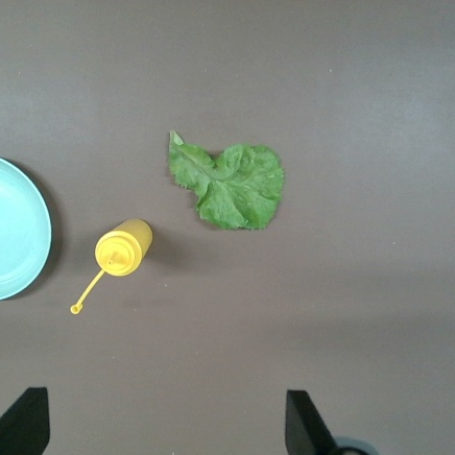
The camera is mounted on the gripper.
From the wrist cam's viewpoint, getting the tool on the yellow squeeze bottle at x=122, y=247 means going up.
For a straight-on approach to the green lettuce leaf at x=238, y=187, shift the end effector 0.07 meters right and 0.10 meters up.
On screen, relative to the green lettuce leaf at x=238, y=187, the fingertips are lower.
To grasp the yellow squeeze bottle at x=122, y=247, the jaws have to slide left.
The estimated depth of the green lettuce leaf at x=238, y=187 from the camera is 0.53 meters.
